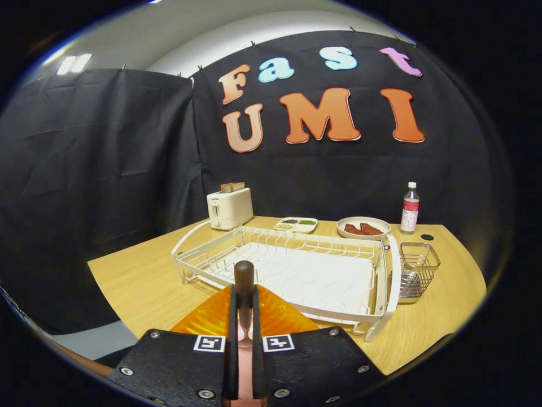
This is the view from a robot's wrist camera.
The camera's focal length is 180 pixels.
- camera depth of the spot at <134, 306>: 0.24 m
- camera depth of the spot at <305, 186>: 0.81 m
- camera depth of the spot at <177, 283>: 0.33 m
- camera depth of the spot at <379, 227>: 0.57 m
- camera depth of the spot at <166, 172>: 0.95 m
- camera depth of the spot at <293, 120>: 0.77 m
